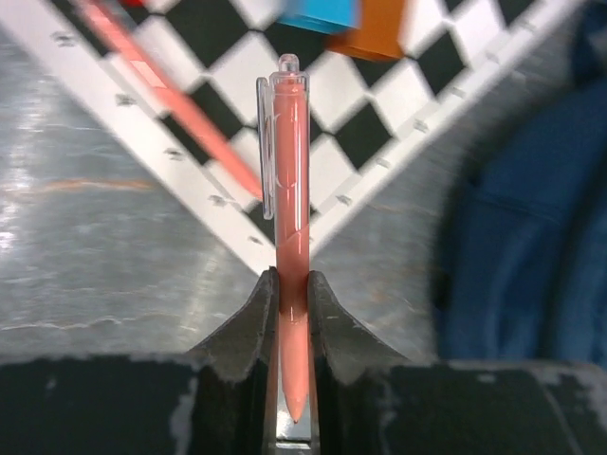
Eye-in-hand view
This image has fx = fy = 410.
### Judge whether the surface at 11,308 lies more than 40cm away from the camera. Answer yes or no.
No.

